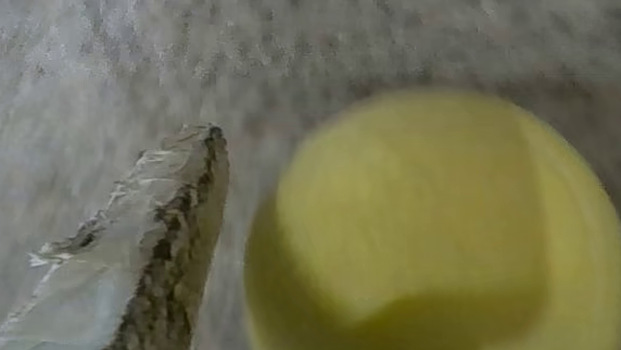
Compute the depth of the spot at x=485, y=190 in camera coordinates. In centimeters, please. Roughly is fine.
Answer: The camera is 10cm from the spot at x=485, y=190.
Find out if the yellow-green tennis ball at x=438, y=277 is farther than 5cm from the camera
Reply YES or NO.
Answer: YES.
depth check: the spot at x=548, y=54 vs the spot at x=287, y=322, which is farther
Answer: the spot at x=548, y=54
